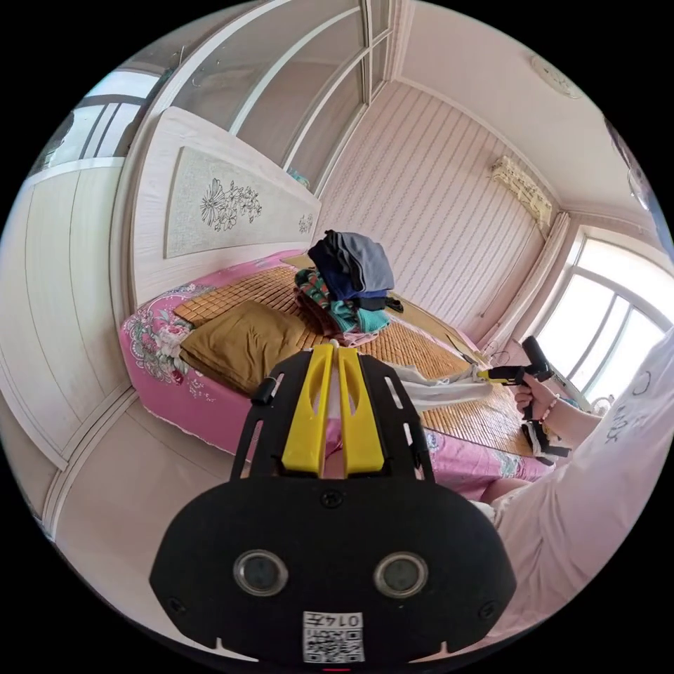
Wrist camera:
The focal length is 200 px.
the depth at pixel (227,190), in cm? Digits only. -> 59.6
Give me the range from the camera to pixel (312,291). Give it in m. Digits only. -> 0.779
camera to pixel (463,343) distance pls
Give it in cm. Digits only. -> 197.0
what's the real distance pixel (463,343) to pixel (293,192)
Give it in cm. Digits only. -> 219.9
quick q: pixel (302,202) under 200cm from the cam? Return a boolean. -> true
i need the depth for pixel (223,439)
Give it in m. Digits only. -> 0.546
